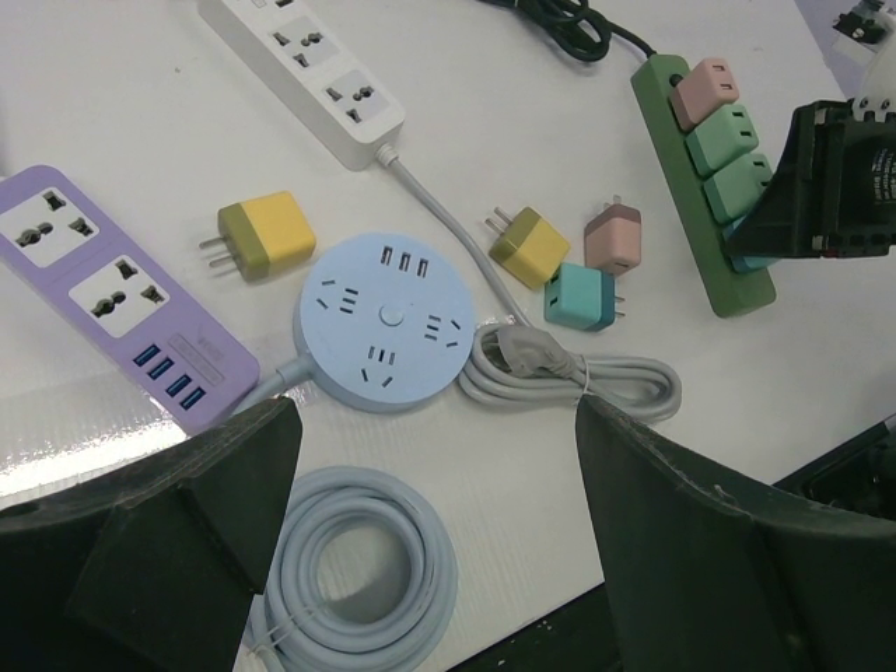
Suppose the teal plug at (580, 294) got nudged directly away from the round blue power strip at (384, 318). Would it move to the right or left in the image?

right

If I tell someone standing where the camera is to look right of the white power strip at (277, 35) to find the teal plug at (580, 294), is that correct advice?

yes

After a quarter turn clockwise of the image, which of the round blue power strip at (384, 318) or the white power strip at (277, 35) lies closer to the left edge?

the round blue power strip

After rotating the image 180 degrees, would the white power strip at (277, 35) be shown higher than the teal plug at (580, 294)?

no

